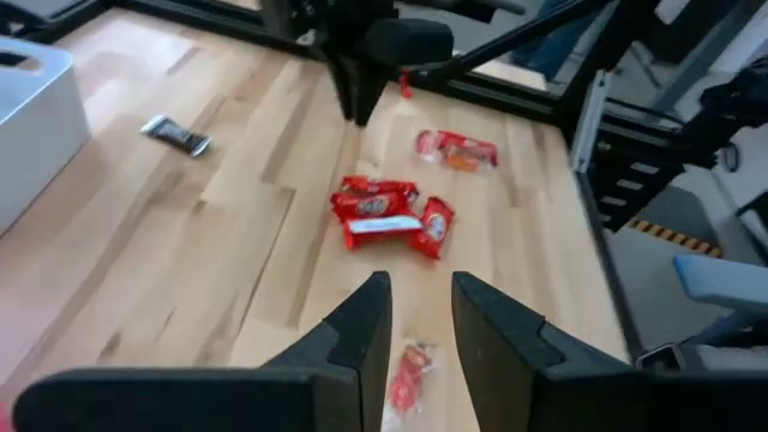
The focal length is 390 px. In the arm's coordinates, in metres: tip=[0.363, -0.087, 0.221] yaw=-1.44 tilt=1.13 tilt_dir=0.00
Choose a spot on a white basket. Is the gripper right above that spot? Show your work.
White basket: pixel (43, 124)
Spot straight below the gripper: below the image
Error right in the image ≈ -0.275 m
Error up in the image ≈ 0.228 m
Image right, in the arm's axes = (cos(yaw), sin(yaw)) = (cos(-1.44), sin(-1.44)) = (0.130, -0.991)
Image up, in the arm's axes = (-sin(yaw), cos(yaw)) = (0.991, 0.130)
Move = error right × image right + error up × image up = -0.275 × (0.130, -0.991) + 0.228 × (0.991, 0.130) = (0.190, 0.302) m
Target = tip + move = (0.363, -0.087) + (0.190, 0.302) = (0.553, 0.215) m
Length of the move = √(0.190² + 0.302²) = 0.357 m
Lined up (within 0.02 m)? 0.357 ≥ 0.02, so no
